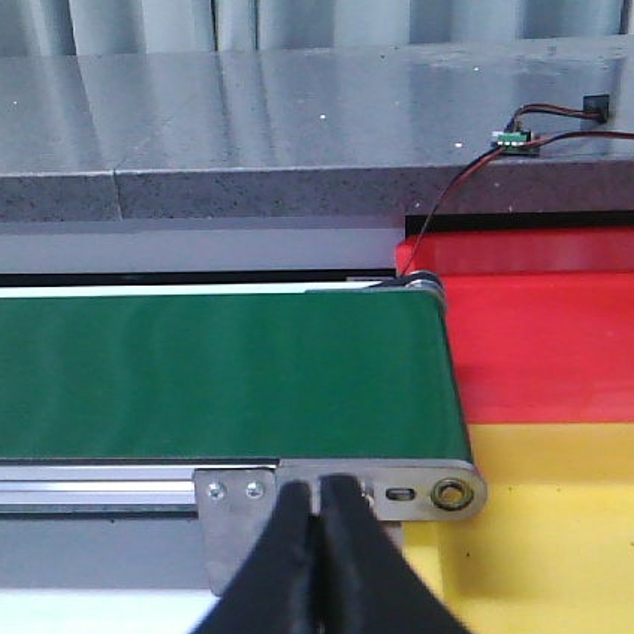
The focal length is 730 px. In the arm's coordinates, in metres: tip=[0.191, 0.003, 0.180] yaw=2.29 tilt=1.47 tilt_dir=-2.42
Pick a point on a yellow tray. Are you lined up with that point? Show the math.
Yellow tray: pixel (618, 562)
Where the gripper would land if it went straight down: below the image
Gap right in the image ~ 0.118 m
Gap up in the image ~ 0.156 m
Image right, in the arm's axes = (cos(yaw), sin(yaw)) = (cos(2.29), sin(2.29)) = (-0.659, 0.752)
Image up, in the arm's axes = (-sin(yaw), cos(yaw)) = (-0.752, -0.659)
Move = gap right * image right + gap up * image up = 0.118 * (-0.659, 0.752) + 0.156 * (-0.752, -0.659) = (-0.195, -0.014) m
Target = tip + move = (0.191, 0.003) + (-0.195, -0.014) = (-0.004, -0.011) m
Distance to move = sqrt((-0.195)**2 + (-0.014)**2) = 0.196 m
Lined up (within 0.02 m)? 0.196 >= 0.02, so no
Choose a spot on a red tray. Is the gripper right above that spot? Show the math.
Red tray: pixel (618, 346)
Where the gripper would land if it went straight down: below the image
Gap right in the image ~ 0.183 m
Gap up in the image ~ 0.338 m
Image right, in the arm's axes = (cos(yaw), sin(yaw)) = (cos(2.29), sin(2.29)) = (-0.659, 0.752)
Image up, in the arm's axes = (-sin(yaw), cos(yaw)) = (-0.752, -0.659)
Move = gap right * image right + gap up * image up = 0.183 * (-0.659, 0.752) + 0.338 * (-0.752, -0.659) = (-0.375, -0.085) m
Target = tip + move = (0.191, 0.003) + (-0.375, -0.085) = (-0.184, -0.082) m
Distance to move = sqrt((-0.375)**2 + (-0.085)**2) = 0.385 m
Lined up (within 0.02 m)? 0.385 >= 0.02, so no
